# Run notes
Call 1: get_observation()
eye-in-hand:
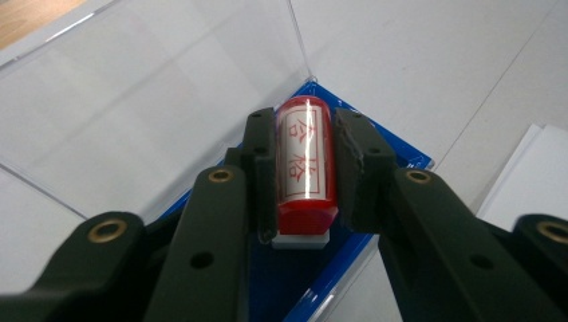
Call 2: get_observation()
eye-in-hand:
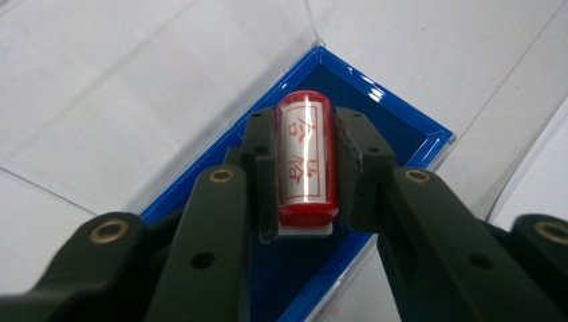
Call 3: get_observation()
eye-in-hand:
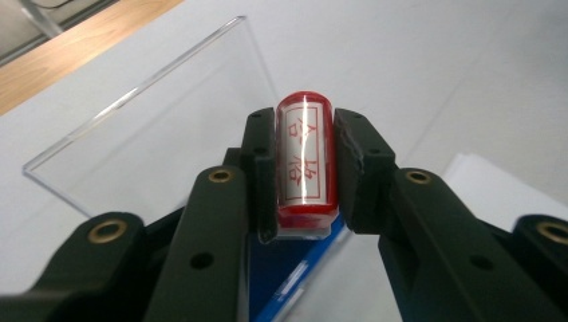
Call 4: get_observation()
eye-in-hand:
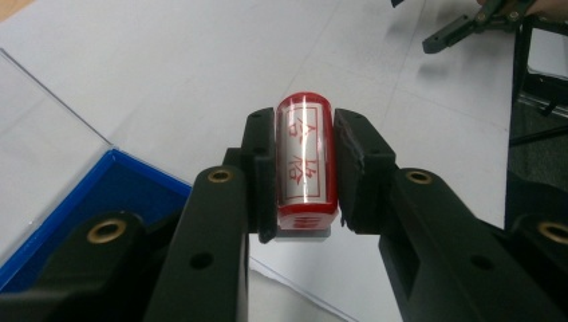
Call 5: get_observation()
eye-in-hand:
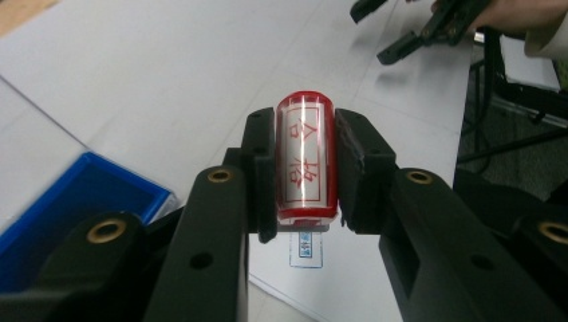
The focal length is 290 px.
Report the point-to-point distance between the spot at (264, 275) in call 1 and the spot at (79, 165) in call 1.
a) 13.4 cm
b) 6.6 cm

a

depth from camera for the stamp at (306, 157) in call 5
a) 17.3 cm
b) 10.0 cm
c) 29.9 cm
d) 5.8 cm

b

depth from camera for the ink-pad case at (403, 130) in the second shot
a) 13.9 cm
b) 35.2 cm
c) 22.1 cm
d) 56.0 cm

a

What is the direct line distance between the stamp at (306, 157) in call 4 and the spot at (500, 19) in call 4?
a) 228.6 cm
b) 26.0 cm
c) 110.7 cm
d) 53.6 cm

b

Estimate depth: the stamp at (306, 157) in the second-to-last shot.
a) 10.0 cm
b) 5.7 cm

a

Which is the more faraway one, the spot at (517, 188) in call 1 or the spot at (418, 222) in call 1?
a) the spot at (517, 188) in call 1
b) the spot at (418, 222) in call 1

a

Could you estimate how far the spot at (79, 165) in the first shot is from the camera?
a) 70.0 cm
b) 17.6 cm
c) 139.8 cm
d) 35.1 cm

b

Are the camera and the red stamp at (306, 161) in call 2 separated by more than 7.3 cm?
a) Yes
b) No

a

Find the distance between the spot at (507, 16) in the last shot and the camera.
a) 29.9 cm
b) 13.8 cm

a

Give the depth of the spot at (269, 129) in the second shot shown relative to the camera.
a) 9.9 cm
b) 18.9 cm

a

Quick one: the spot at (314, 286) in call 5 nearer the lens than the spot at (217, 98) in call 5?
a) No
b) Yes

b

